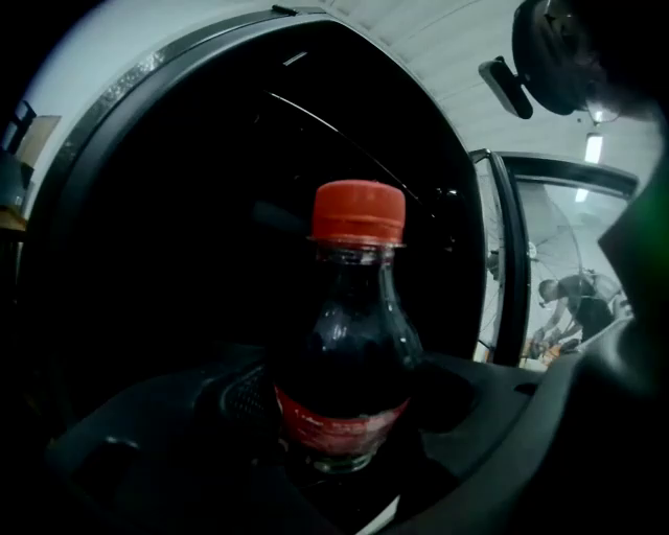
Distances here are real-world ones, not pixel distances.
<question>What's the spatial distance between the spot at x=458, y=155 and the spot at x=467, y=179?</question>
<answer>Roughly 4.6 centimetres.</answer>
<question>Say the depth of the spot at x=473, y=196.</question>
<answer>20.6 centimetres or so.</answer>
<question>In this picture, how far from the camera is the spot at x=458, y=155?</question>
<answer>Approximately 19.4 centimetres.</answer>
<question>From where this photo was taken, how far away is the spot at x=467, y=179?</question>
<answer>21.0 centimetres from the camera.</answer>
